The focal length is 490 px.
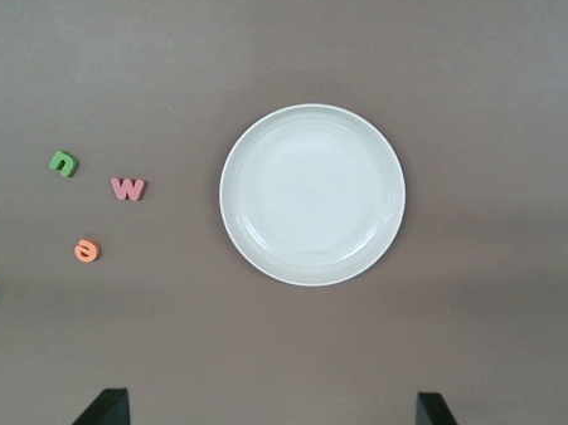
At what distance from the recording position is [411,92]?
517mm

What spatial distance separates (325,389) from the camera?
1.956 ft

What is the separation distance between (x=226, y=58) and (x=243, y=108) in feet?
0.180

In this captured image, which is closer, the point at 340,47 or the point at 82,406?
the point at 340,47

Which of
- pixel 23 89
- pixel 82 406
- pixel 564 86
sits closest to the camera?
pixel 564 86

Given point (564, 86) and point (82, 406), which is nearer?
point (564, 86)

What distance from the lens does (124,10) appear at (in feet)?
1.710

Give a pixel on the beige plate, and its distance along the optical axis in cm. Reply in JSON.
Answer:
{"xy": [311, 195], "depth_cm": 54.3}

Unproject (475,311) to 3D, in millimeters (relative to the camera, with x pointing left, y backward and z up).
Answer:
(-226, -561, -117)

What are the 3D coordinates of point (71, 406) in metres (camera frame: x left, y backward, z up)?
(0.271, -0.625, -0.249)

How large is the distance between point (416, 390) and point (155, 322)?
1.082 feet

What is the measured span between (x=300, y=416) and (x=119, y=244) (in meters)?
0.308

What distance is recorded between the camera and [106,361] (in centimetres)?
60.9

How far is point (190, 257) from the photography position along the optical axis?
573mm

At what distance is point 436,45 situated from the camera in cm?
50.6

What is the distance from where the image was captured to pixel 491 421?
23.18 inches

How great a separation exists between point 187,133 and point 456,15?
31.1 cm

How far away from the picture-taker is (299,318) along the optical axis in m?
0.579
